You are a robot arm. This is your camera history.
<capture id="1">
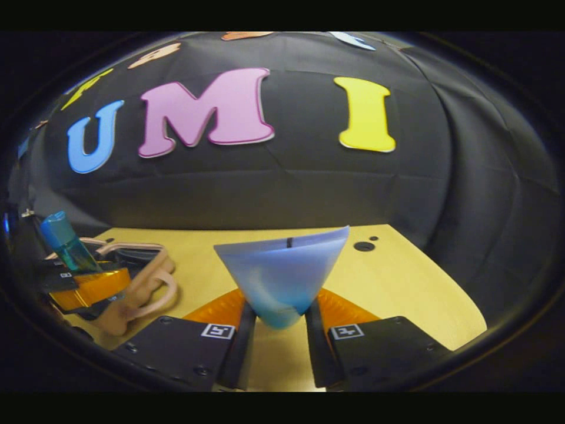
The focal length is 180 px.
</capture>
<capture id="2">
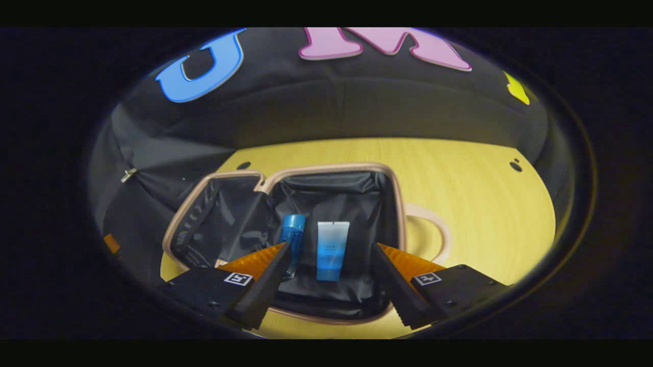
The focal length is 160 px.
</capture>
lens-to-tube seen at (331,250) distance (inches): 8.5
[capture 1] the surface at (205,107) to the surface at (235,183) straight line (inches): 10.2
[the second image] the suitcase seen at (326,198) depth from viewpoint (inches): 10.9
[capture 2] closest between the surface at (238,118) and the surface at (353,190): surface at (353,190)
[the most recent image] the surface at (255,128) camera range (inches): 16.0
